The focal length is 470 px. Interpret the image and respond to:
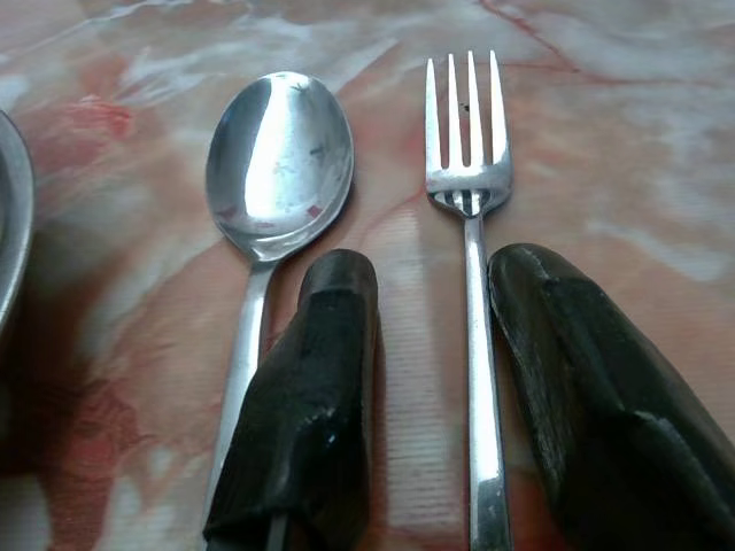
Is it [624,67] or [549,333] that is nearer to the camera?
[549,333]

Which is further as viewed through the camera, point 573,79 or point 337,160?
point 573,79

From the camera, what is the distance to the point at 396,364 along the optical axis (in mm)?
97

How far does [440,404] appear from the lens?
0.298 ft

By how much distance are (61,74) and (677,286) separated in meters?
0.23

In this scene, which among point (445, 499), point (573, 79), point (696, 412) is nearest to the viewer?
point (696, 412)

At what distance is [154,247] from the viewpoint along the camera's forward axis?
0.12 m

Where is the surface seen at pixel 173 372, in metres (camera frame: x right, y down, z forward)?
(-0.042, 0.022, 0.102)

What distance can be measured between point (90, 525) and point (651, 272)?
0.415 ft

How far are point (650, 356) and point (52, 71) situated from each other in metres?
0.23

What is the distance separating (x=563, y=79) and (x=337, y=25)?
9.4cm

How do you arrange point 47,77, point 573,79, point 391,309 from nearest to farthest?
point 391,309
point 573,79
point 47,77

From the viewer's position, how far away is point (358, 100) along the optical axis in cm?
15.7

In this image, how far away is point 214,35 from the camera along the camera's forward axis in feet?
0.65

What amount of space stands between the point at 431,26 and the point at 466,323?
0.14 m

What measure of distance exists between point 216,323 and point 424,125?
86mm

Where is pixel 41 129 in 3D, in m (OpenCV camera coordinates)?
(-0.117, -0.052, 0.166)

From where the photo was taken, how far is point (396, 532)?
79 millimetres

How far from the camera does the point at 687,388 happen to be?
0.06 meters

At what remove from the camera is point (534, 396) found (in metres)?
0.09

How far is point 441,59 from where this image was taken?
168mm

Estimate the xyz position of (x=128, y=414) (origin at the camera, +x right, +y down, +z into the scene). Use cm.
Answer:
(-5.0, 3.0, 9.6)

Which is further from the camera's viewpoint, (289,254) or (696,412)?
(289,254)
